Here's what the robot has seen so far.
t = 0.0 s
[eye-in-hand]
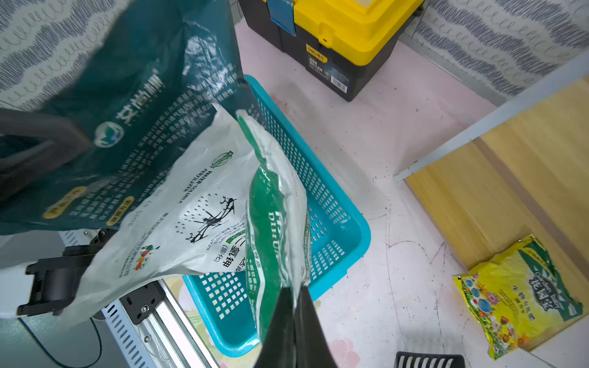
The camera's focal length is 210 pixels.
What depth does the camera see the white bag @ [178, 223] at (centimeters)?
approx. 21.7 cm
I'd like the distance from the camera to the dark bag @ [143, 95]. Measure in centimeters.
approx. 14.9 cm
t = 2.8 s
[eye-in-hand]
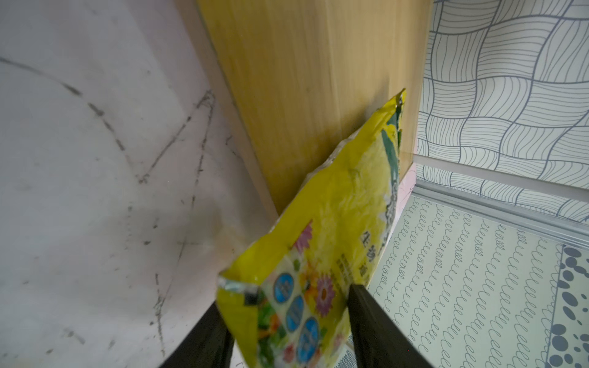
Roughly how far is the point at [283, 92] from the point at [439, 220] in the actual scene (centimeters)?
approx. 57.5 cm
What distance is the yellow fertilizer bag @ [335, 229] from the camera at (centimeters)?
approx. 8.7 cm
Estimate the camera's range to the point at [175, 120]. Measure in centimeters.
approx. 8.5 cm
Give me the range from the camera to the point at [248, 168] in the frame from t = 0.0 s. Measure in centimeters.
approx. 23.1 cm
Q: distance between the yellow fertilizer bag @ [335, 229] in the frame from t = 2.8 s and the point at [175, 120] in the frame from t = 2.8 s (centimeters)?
approx. 7.9 cm
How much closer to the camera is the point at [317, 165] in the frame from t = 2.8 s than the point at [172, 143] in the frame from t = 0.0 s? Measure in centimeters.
8.9 cm
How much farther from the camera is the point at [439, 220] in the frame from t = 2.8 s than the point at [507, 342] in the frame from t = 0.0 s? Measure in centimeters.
22.9 cm
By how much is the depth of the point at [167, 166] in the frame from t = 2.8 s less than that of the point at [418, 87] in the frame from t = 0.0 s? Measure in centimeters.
35.1 cm
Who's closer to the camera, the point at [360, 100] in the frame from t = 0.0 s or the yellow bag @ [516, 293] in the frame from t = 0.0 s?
the yellow bag @ [516, 293] in the frame from t = 0.0 s
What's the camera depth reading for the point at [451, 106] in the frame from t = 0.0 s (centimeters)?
approx. 42.1 cm
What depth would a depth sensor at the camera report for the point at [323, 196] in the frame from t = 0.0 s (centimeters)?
approx. 35.7 cm
